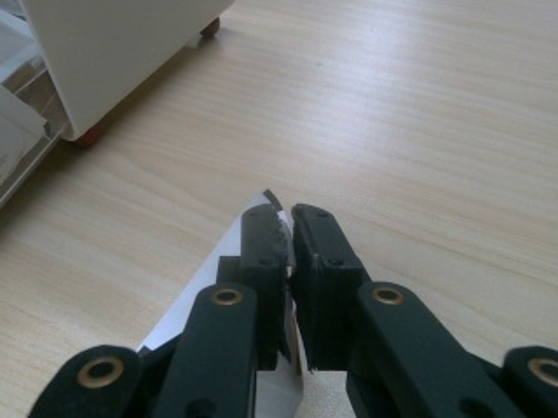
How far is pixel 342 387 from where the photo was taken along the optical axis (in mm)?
105

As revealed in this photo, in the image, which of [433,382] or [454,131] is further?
[454,131]

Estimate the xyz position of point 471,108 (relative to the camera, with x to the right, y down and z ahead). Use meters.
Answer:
(0.106, -0.055, 0.217)

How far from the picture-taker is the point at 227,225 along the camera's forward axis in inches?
6.11

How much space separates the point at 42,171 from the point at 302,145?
0.404ft

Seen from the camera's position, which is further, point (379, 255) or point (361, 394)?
point (379, 255)

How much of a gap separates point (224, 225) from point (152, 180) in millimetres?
42

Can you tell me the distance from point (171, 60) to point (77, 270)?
14.8 centimetres

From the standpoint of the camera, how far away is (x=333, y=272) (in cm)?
7.5

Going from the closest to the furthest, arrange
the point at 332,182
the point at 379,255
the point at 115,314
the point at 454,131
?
the point at 115,314, the point at 379,255, the point at 332,182, the point at 454,131

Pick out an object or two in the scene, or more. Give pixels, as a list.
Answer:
- white packet (206, 291)

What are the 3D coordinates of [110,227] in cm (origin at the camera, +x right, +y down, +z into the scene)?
(-6.9, 0.7, 15.0)

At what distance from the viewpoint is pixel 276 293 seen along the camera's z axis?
3.05 inches

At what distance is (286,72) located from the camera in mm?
229

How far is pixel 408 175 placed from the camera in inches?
7.14

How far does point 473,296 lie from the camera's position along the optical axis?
0.473ft

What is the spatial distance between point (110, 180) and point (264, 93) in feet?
0.323

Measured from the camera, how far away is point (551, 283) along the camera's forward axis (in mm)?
151
